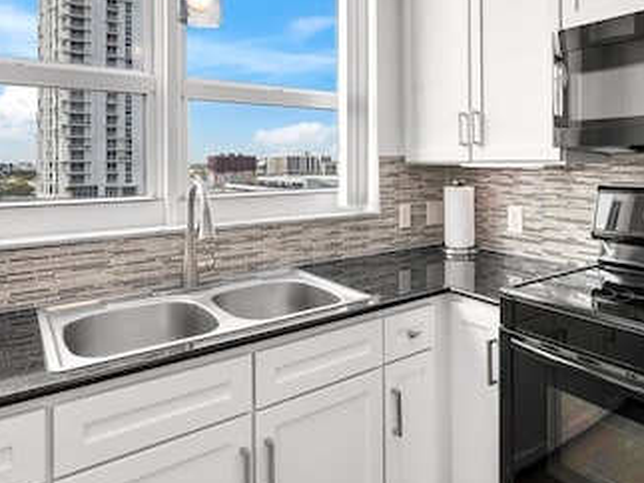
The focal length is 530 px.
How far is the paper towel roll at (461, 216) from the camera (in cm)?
236.7
